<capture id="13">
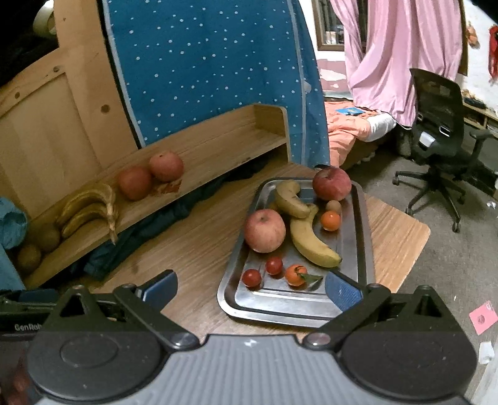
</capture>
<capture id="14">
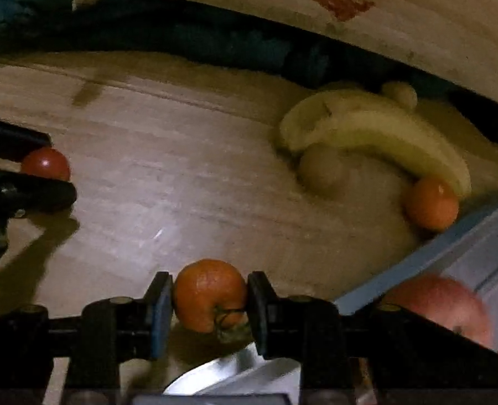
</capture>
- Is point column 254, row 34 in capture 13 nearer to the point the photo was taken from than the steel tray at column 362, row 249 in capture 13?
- nope
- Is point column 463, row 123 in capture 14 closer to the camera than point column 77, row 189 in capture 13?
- yep
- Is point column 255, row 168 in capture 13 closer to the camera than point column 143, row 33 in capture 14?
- nope
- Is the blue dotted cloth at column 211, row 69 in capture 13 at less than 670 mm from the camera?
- yep
